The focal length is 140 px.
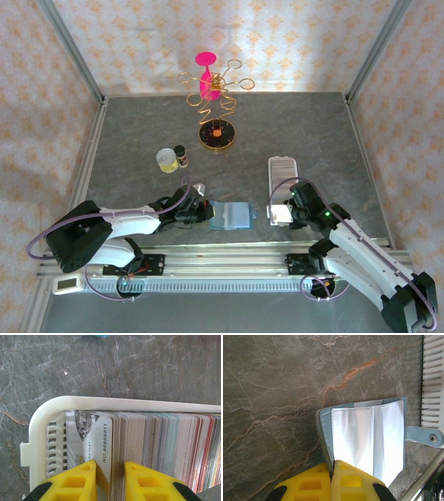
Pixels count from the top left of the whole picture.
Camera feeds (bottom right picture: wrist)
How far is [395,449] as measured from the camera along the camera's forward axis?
16.8cm

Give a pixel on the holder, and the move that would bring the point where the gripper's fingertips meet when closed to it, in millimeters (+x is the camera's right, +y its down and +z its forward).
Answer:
[432, 376], offset (159, -101, 121)

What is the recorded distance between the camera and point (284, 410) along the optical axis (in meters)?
0.085

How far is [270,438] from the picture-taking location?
0.081 m

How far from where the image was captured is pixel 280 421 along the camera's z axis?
8.4 cm

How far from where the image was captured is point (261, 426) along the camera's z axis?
0.077 meters

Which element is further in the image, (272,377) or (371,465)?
(371,465)

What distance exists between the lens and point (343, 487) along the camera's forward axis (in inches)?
2.37

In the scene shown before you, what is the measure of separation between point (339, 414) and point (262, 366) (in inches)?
2.34

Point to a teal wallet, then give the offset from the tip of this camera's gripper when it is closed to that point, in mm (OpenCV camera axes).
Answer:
(361, 438), offset (26, -16, 30)

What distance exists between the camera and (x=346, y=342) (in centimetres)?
11.5

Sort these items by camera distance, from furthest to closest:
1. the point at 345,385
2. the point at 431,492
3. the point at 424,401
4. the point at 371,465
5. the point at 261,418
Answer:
the point at 431,492 > the point at 424,401 > the point at 371,465 > the point at 345,385 > the point at 261,418

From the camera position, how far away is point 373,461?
0.139m

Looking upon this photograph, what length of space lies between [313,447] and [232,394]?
0.196 ft

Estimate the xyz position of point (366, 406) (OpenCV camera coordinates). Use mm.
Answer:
(33, -11, 130)

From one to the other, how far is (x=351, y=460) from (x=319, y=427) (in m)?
0.048

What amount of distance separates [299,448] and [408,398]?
178 mm

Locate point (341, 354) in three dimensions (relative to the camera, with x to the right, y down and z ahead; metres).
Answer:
(0.008, -0.053, 0.112)

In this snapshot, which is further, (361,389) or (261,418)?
(361,389)
